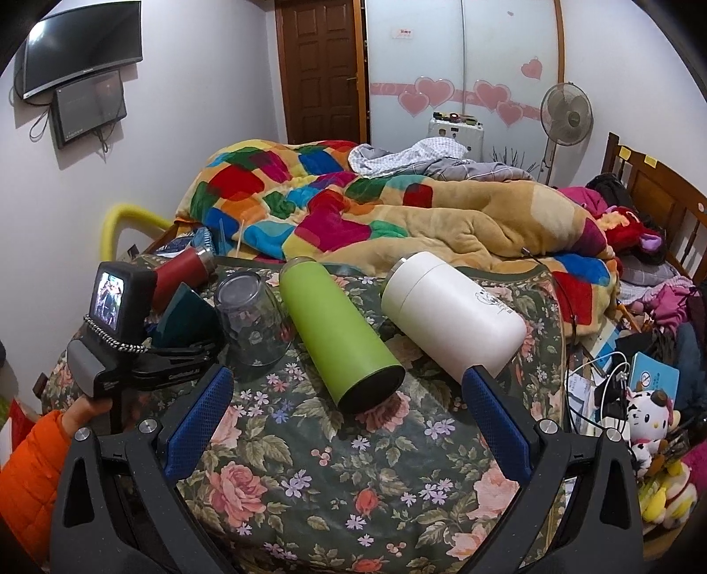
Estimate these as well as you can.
Vertical direction in the photo, the white bottle seen at 465,327 to the floral cloth seen at 293,485: down.
The side of the image the white bottle seen at 465,327 must move toward to reach the floral cloth seen at 293,485 is the left.
The vertical direction in the picture that takes the green bottle seen at 359,371 to the floral cloth seen at 293,485 is down.
